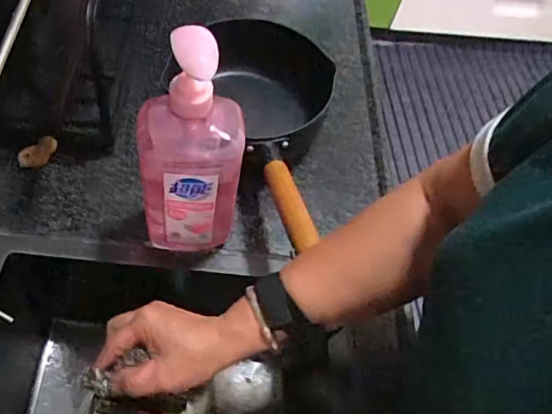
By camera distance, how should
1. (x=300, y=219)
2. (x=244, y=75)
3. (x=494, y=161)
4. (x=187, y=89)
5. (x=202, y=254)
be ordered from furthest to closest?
(x=244, y=75)
(x=202, y=254)
(x=300, y=219)
(x=187, y=89)
(x=494, y=161)

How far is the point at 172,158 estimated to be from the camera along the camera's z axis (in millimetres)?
400

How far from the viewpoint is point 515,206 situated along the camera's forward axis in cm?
26.5

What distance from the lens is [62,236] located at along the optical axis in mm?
527

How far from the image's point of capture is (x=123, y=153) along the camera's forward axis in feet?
1.968

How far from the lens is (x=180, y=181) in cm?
42.8

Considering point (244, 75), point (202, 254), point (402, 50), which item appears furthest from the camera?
point (402, 50)

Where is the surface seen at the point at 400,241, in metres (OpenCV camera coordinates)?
(0.090, 0.025, 0.385)

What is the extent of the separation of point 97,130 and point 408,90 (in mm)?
1455

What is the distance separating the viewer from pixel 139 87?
670mm

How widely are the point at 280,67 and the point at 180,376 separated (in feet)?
1.500

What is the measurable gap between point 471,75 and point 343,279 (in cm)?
163.3

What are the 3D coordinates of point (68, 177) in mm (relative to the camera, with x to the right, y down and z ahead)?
(-255, -36, 568)

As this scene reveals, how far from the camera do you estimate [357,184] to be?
2.051 ft

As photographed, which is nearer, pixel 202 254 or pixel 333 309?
pixel 333 309

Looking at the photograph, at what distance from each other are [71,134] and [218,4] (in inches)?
15.77

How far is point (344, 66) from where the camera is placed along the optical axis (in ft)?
2.416

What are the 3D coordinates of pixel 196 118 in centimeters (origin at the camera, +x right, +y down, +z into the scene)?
(-6.4, -7.1, 38.4)

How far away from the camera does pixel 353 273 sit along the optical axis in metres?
0.389

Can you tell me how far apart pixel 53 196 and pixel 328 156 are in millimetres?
350

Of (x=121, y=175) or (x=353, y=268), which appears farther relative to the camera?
(x=121, y=175)

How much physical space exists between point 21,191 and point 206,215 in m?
0.247
